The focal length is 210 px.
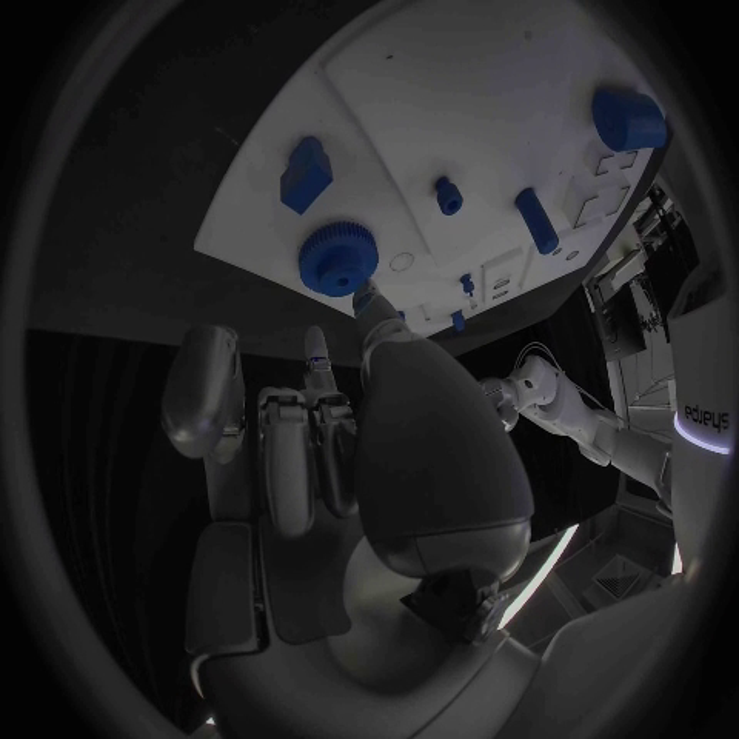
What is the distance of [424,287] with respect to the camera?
8.98 inches

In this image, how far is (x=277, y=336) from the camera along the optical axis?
9.91 inches

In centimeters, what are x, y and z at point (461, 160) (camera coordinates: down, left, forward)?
(-8.8, -5.1, 8.1)

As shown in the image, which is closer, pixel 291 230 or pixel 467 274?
pixel 291 230

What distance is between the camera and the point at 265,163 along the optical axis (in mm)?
75

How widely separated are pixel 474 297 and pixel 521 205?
17.8cm

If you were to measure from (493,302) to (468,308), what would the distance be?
43 mm

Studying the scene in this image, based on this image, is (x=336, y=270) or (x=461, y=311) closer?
(x=336, y=270)

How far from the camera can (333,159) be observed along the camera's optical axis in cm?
8.4

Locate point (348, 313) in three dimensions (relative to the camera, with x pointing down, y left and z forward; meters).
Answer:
(-0.052, 0.019, 0.240)

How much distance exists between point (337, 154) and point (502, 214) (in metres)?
0.123

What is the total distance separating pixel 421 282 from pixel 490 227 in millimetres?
96

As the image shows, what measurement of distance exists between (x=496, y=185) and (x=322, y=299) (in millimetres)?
168

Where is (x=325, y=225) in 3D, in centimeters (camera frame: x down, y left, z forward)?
(-7.5, 2.5, 12.2)

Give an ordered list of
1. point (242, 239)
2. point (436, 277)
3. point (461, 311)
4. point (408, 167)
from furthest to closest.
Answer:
point (461, 311)
point (436, 277)
point (242, 239)
point (408, 167)

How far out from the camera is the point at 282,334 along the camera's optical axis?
0.821 feet

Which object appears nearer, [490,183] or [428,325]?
[490,183]

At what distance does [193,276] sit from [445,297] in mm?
287

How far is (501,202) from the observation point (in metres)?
0.108

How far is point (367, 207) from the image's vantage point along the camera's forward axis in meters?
0.118

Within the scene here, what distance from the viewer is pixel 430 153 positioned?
3.04 inches

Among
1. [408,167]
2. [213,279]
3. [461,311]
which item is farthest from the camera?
[461,311]

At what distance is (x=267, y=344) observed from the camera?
0.261 meters
